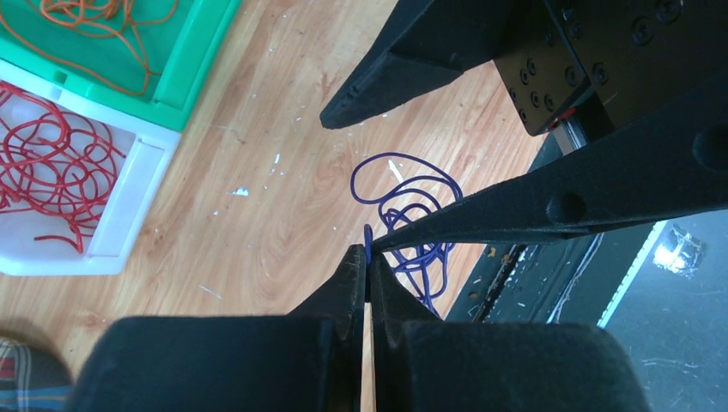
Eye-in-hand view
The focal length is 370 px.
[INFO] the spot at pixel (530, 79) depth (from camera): 135 millimeters.
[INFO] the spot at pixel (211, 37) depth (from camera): 264 millimeters.
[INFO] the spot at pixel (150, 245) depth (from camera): 314 millimeters.
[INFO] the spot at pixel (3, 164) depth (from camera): 269 millimeters.
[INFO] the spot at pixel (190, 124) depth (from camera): 303 millimeters.
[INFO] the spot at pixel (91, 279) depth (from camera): 311 millimeters.
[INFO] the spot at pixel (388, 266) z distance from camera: 121 millimeters.
